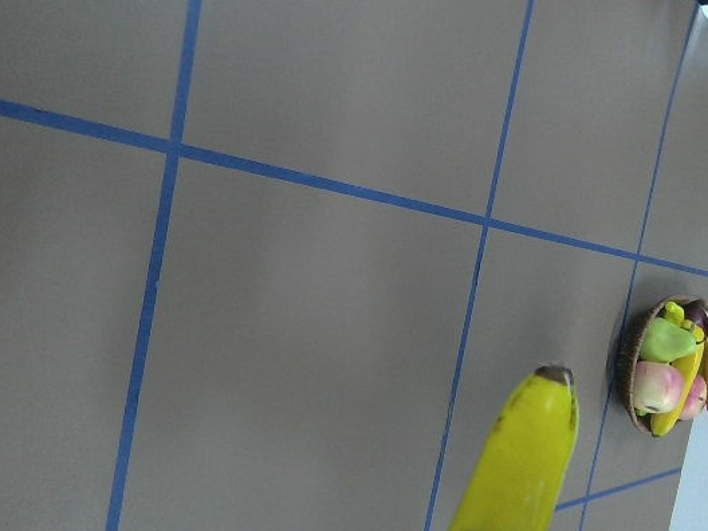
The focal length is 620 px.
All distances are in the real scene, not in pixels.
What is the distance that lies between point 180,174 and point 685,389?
89.6 cm

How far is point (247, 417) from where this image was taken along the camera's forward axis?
542 millimetres

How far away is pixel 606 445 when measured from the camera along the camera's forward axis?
40.47 inches

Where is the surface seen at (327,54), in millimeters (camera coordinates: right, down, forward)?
(-23, -183, 542)

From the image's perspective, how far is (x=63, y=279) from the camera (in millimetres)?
421

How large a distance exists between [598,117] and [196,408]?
2.150ft

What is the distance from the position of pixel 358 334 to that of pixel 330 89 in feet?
0.772

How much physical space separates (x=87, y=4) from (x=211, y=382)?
0.296 meters

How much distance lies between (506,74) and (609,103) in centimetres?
23.5

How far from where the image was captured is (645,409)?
3.237 feet

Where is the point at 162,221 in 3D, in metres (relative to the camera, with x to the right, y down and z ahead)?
(-0.144, -0.033, 0.462)

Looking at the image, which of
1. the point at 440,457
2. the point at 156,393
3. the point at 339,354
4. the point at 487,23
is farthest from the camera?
the point at 440,457

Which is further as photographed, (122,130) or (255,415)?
(255,415)

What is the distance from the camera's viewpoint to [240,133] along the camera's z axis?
496 millimetres

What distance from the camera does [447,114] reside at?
0.654m

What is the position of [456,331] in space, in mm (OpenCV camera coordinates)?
(118, 77, 723)

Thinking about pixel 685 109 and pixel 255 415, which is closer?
pixel 255 415

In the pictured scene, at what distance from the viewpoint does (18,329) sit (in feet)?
1.329

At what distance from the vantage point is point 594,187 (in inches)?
34.44

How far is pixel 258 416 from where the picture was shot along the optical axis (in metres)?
0.549

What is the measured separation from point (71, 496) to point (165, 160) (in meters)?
0.258

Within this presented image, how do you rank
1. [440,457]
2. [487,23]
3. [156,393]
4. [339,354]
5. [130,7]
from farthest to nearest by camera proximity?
[440,457], [487,23], [339,354], [156,393], [130,7]

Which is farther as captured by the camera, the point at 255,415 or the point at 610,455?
the point at 610,455
